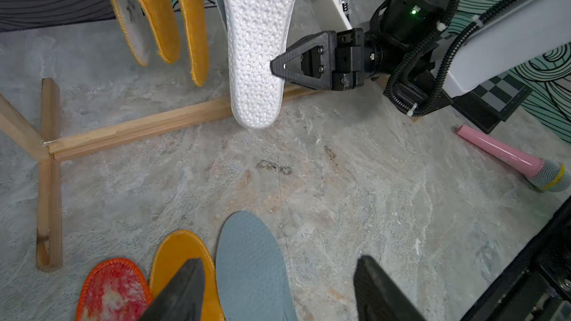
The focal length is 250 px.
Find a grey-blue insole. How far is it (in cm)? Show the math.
Pixel: (251, 273)
Edge pixels: (217, 290), (286, 273)
Apparent size = sqrt((286 - 217)^2 + (290 - 273)^2) = 71 px
Physical size ≈ 8.2 cm
Distance from the camera = focal length * physical size / apparent size = 250 * 8.2 / 71 = 28.9 cm
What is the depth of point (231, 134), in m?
0.403
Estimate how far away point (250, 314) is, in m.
0.273
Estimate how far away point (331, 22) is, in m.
0.313
